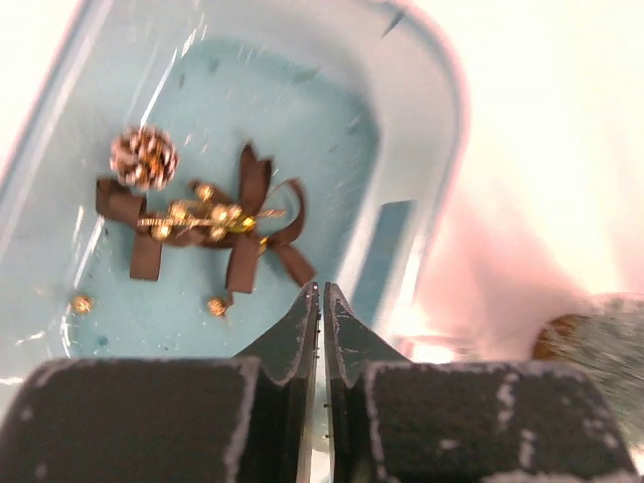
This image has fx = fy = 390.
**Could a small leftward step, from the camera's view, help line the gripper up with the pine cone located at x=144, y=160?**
yes

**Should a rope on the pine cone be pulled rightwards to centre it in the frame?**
yes

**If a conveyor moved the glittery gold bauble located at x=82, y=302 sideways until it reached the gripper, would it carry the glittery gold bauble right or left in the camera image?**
right

